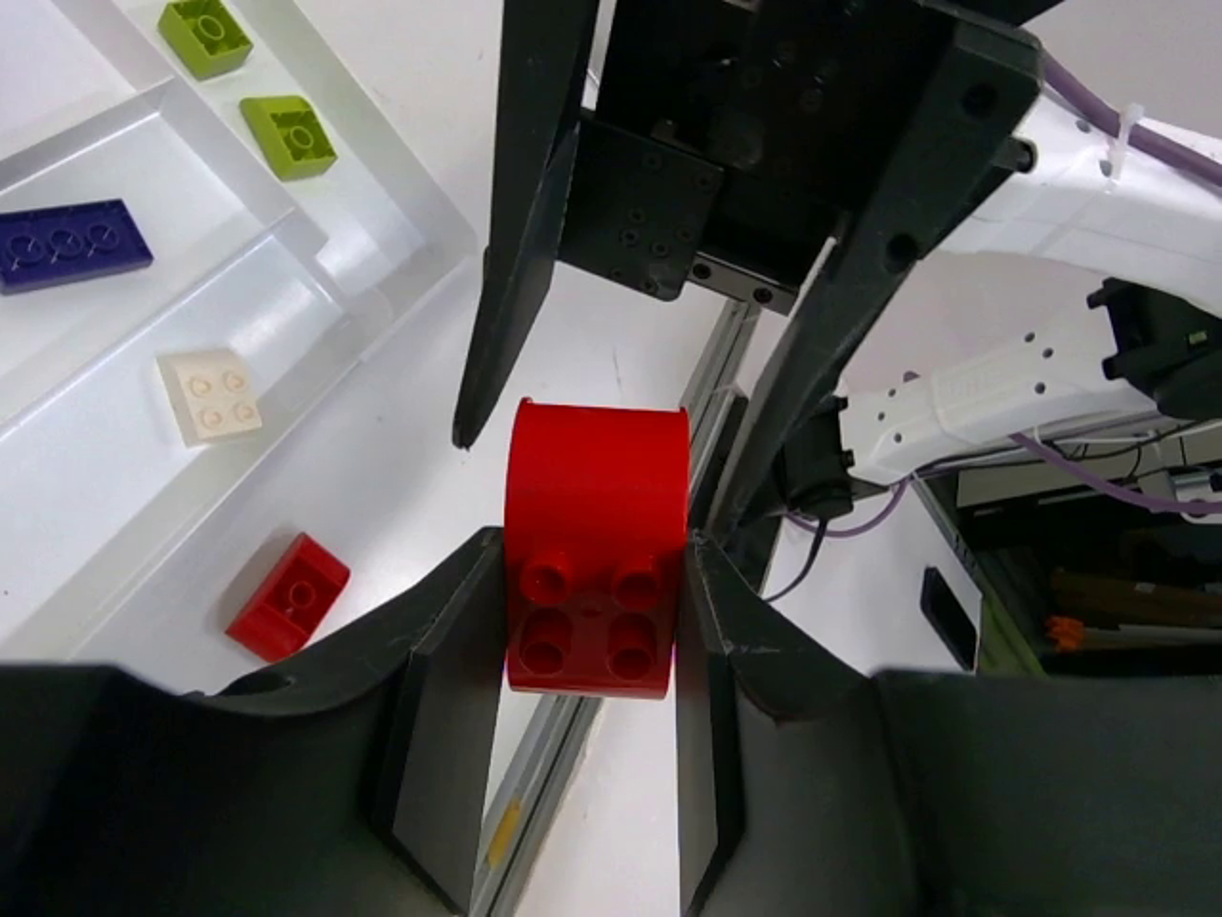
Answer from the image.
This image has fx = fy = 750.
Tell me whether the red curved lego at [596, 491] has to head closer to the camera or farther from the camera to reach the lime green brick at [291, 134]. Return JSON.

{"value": "farther"}

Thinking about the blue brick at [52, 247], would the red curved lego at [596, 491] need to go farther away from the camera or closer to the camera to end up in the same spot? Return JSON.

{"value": "farther"}

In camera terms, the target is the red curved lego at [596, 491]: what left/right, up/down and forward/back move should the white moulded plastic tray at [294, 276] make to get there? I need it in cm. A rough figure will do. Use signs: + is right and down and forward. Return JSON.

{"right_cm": 18, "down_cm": 11, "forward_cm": -30}

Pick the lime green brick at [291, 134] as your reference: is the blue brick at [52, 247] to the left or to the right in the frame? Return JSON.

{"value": "left"}

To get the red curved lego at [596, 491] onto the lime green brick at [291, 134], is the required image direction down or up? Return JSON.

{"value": "up"}

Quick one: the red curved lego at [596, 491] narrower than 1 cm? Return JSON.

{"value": false}

